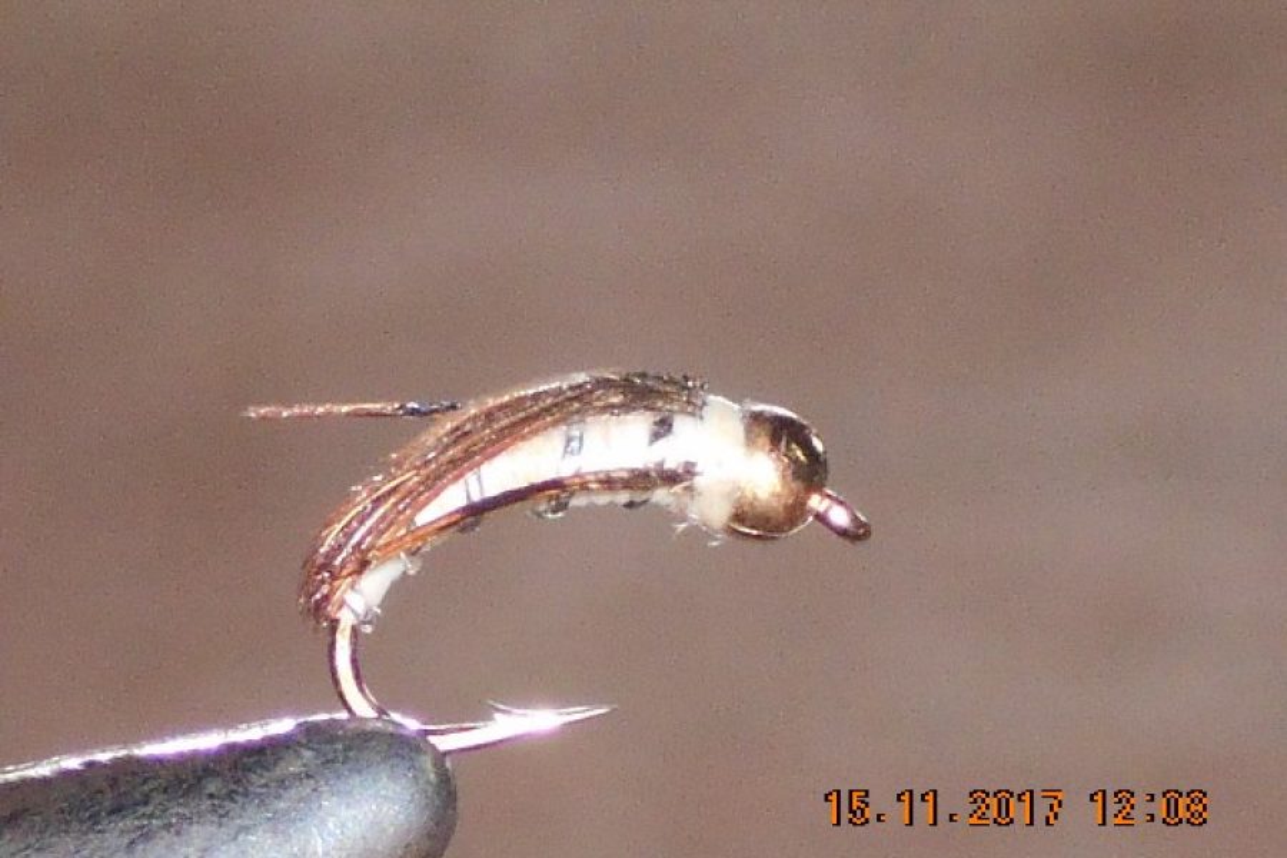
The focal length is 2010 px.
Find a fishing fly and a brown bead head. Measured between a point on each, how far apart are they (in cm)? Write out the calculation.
Fishing fly: pixel (555, 479), depth ≈ 4.2 cm
Brown bead head: pixel (787, 481), depth ≈ 4.3 cm
Offset across the image ≈ 0.5 cm
Depth offset = 4.3 − 4.2 = 0.1 cm
Distance = √(offset across the image² + depth offset²) = √(0.5² + 0.1²) = 0.5 cm
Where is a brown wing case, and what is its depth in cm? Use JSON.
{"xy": [464, 455], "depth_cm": 4.2}
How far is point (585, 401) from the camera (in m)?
0.043
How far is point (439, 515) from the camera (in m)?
0.042
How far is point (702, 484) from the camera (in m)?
0.043
